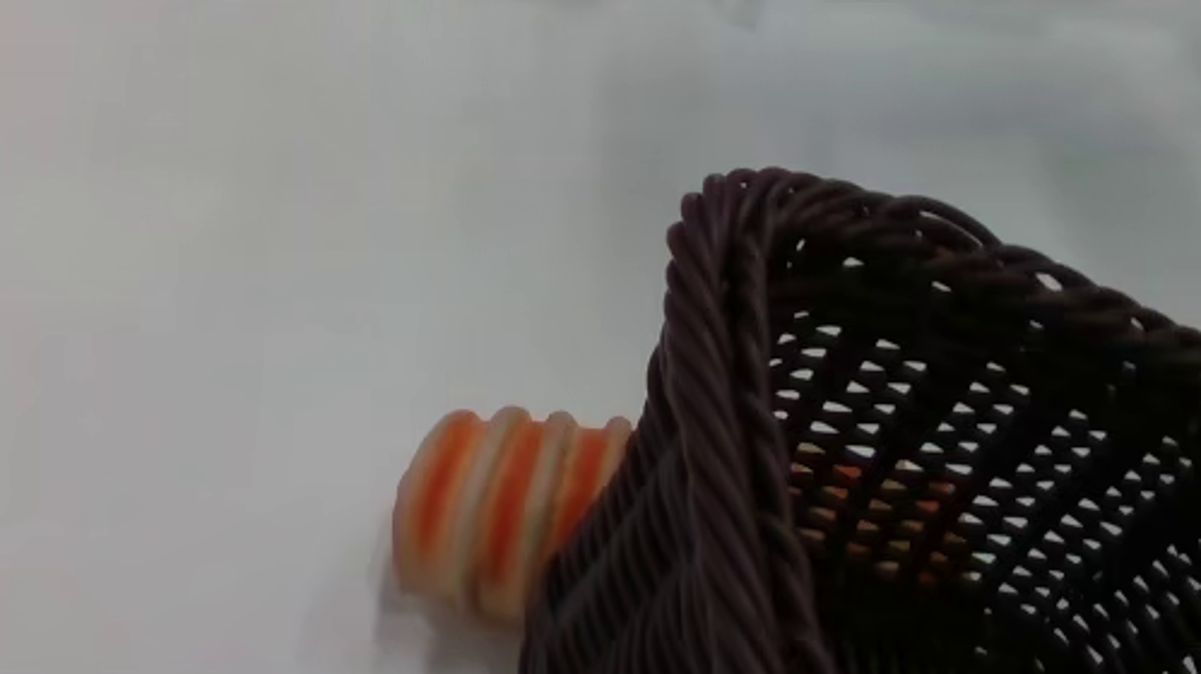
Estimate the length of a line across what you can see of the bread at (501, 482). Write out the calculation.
True size ≈ 5.3 cm
Edges: (431, 597), (541, 419)
Apparent size = sqrt((541 - 431)^2 + (597 - 419)^2) = 209 px
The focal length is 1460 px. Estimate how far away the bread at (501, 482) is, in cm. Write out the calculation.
Distance = focal length * true size / apparent size = 1460 * 5.3 / 209 = 37.0 cm
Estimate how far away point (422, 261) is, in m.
0.480
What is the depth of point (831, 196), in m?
0.301
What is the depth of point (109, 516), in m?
0.419
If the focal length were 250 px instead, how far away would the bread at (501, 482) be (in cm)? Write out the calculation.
Distance = focal length * true size / apparent size = 250 * 5.3 / 209 = 6.3 cm
